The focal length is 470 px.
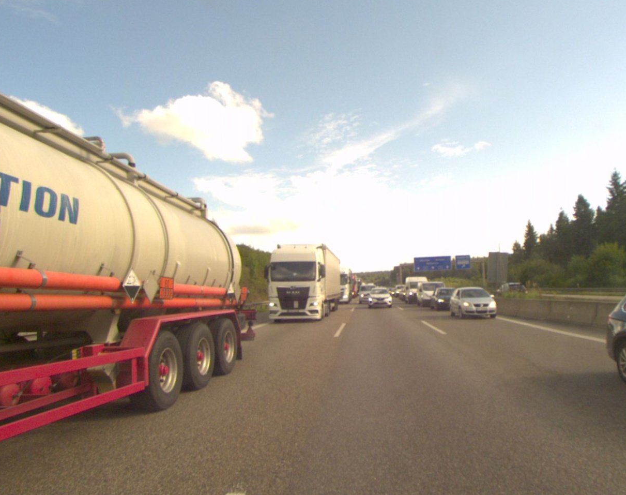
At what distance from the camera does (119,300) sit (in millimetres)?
5473

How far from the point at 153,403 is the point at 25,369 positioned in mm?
1974

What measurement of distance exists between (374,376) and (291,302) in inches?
553

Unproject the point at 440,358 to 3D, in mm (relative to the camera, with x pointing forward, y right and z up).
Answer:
(10442, 2999, -2572)

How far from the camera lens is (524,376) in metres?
7.83

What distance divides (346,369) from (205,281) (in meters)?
3.37

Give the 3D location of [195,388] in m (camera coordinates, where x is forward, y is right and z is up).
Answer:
(7.33, -1.75, -2.19)

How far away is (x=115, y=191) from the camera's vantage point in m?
6.81

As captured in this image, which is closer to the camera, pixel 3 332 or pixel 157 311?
pixel 3 332

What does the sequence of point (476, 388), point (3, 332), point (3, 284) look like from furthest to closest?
point (476, 388) → point (3, 284) → point (3, 332)

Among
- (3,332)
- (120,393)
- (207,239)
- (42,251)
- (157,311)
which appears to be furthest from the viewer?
(207,239)

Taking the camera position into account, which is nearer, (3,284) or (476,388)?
(3,284)

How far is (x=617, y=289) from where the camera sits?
50.3 meters

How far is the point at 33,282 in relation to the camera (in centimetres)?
462

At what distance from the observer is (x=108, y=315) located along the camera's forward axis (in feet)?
17.9

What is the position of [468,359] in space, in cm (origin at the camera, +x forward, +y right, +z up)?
(1006, 355, -252)

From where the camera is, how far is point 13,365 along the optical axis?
5.75m

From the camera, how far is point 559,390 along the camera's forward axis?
668 cm

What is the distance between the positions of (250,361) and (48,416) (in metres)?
6.39

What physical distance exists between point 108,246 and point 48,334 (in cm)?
116

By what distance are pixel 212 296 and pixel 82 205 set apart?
3536 millimetres

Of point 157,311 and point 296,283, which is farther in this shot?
point 296,283

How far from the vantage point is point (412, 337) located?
14.9m
